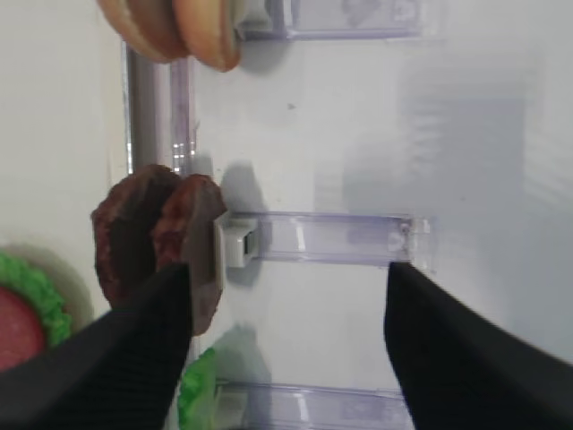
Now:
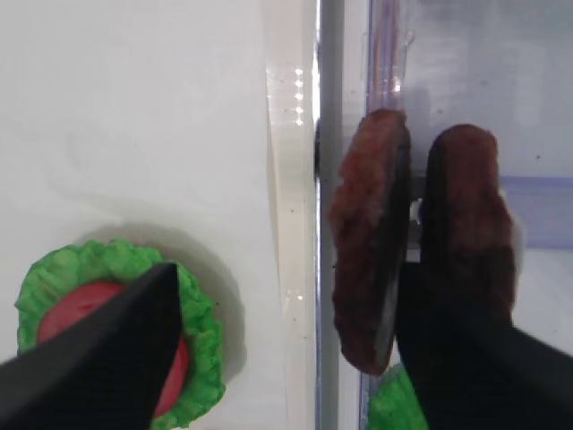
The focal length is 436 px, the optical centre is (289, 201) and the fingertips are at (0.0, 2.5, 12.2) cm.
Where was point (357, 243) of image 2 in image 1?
[100, 230]
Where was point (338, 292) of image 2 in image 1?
[97, 261]
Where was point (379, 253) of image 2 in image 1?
[114, 237]
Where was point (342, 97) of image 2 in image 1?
[160, 159]
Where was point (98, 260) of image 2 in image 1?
out of view
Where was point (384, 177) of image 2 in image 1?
[127, 197]
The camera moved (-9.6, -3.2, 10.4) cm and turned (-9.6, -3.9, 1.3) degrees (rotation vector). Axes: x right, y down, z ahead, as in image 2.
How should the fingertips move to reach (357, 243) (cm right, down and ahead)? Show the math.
Same point in image 1: (100, 230)
Lens distortion: small
Without the rotation = (100, 230) rotated by (9.6, 3.9, -1.3) degrees = (134, 161)
Shift in x = 134 - 357 = -223 px
Pixels from centre = 134 - 289 = -155 px
Depth = (focal length * move right - pixels from centre * move ahead) / shift = (436 * (-9.6) - (-155) * 10.4) / (-223) = (-4185.6 - (-1612)) / (-223) = -2573.6 / (-223) = 11.5 cm
Right of the camera = (x - centre x) * depth / focal length = (357 - 289) * 11.5 / 436 = 1.8 cm
Down from the camera = (y - centre y) * depth / focal length = (243 - 201) * 11.5 / 436 = 1.1 cm
Offset = (right, down, depth) - fingertips = (1.8, 1.1, 11.5) - (0.0, 2.5, 12.2) = (1.8, -1.4, -0.7) cm
Between the fingers? maybe
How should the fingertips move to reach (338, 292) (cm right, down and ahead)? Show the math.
Same point in image 1: (97, 261)
Lens distortion: small
Without the rotation = (97, 261) rotated by (9.6, 3.9, -1.3) degrees = (134, 191)
Shift in x = 134 - 338 = -204 px
Pixels from centre = 134 - 289 = -155 px
Depth = (focal length * move right - pixels from centre * move ahead) / shift = (436 * (-9.6) - (-155) * 10.4) / (-204) = (-4185.6 - (-1612)) / (-204) = -2573.6 / (-204) = 12.6 cm
Right of the camera = (x - centre x) * depth / focal length = (338 - 289) * 12.6 / 436 = 1.4 cm
Down from the camera = (y - centre y) * depth / focal length = (292 - 201) * 12.6 / 436 = 2.6 cm
Offset = (right, down, depth) - fingertips = (1.4, 2.6, 12.6) - (0.0, 2.5, 12.2) = (1.4, 0.1, 0.4) cm
Between the fingers? yes
